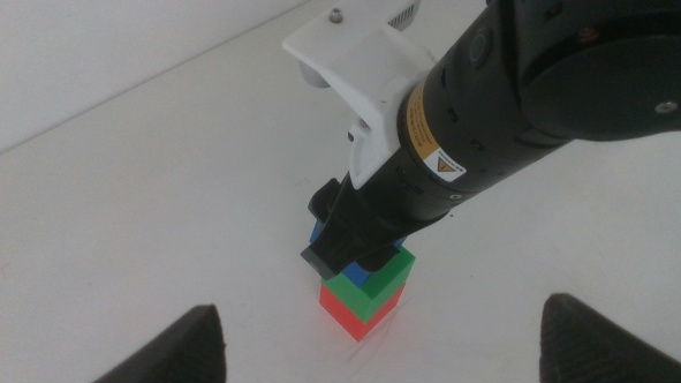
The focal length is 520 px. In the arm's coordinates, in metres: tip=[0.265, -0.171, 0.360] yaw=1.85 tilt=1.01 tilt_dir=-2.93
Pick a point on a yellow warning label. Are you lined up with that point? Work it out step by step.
Yellow warning label: at (434, 152)
Going straight down, the gripper lands: below the picture
Gap right in the picture ≈ 0.028 m
Gap up in the picture ≈ 0.095 m
Picture right, in the arm's axes = (cos(yaw), sin(yaw)) = (cos(1.85), sin(1.85)) = (-0.276, 0.961)
Picture up, in the arm's axes = (-sin(yaw), cos(yaw)) = (-0.961, -0.276)
Move = gap right × picture right + gap up × picture up = 0.028 × (-0.276, 0.961) + 0.095 × (-0.961, -0.276) = (-0.099, 0.001) m
Goal = tip + move = (0.265, -0.171) + (-0.099, 0.001) = (0.166, -0.170) m
Length of the move = √((-0.099)² + 0.001²) = 0.099 m
Lined up (within 0.02 m)? 0.099 ≥ 0.02, so no
